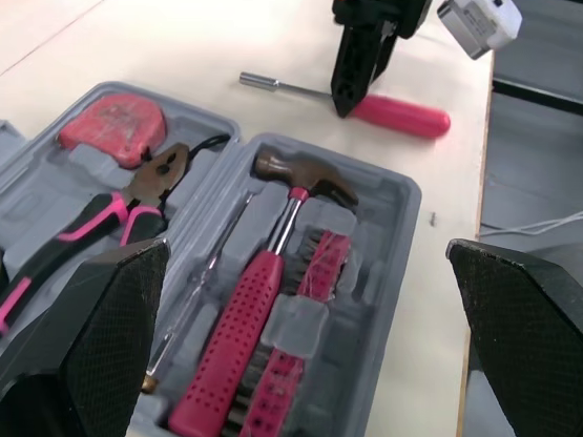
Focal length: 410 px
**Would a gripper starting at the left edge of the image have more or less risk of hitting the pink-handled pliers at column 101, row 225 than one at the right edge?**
more

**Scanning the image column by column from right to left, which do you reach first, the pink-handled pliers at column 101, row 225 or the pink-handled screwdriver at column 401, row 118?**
the pink-handled screwdriver

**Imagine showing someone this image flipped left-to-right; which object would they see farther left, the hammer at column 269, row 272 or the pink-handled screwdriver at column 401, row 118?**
the pink-handled screwdriver

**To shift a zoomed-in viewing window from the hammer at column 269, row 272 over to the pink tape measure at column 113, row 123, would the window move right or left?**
left

